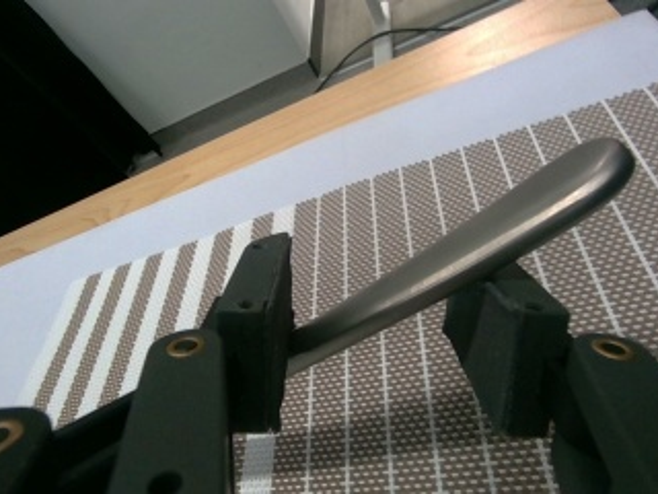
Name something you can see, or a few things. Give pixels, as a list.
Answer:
- grey metal utensil handle [535,206]

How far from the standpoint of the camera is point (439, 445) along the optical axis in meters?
0.119

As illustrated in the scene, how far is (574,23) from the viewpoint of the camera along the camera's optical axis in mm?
224

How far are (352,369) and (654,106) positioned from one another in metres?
0.136

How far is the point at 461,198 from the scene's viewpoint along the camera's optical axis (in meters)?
0.166

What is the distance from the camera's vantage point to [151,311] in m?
0.212

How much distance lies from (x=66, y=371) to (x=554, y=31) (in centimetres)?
29.7

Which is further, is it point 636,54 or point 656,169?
point 636,54

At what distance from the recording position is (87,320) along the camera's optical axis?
0.762 feet

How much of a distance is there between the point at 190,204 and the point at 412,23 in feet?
5.025

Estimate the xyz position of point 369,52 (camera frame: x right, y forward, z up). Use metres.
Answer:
(0.143, 1.588, 0.693)

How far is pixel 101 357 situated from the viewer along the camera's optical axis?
208 mm

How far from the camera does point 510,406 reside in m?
0.074

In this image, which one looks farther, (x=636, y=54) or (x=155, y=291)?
(x=155, y=291)

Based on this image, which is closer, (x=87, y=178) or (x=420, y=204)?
(x=420, y=204)

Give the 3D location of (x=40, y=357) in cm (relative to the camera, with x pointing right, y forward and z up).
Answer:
(-15.1, 23.3, -5.7)

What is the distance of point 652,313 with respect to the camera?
0.376 feet

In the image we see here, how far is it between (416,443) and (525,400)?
5.7 centimetres
